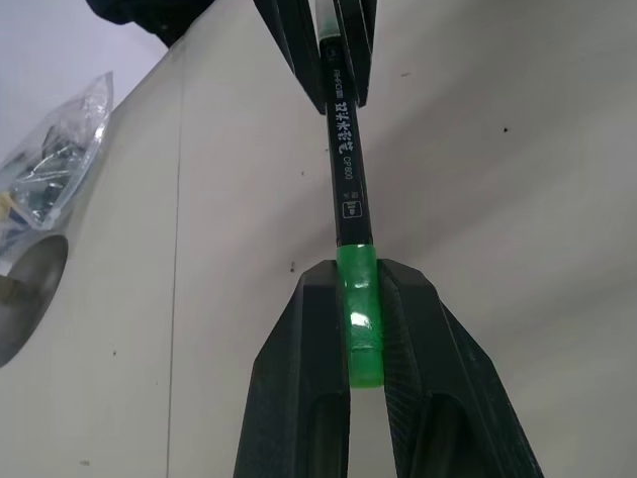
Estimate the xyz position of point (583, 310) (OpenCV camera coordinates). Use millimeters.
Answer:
(84, 23, 124)

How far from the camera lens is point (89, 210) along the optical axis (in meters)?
0.503

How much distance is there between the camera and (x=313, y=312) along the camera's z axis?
7.4cm

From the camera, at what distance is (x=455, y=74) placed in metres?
0.199

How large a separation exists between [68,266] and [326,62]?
0.459m

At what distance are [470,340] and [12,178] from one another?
58.9 centimetres

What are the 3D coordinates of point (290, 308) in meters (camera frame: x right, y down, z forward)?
(-0.005, 0.014, 0.078)

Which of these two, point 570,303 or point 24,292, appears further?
point 24,292

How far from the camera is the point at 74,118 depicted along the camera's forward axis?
1.746 feet

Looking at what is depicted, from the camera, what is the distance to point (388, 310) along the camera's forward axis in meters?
0.083

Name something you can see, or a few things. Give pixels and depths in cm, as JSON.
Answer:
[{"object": "cap", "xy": [360, 315], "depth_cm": 9.0}]

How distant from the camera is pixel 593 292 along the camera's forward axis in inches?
4.88

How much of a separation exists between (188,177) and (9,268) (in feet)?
1.338

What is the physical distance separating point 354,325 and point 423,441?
3.0 centimetres

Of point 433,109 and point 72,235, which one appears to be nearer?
point 433,109

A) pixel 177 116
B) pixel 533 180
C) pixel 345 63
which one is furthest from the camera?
pixel 177 116

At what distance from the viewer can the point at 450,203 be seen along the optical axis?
16.9 cm

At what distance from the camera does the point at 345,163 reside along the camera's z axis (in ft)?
0.362
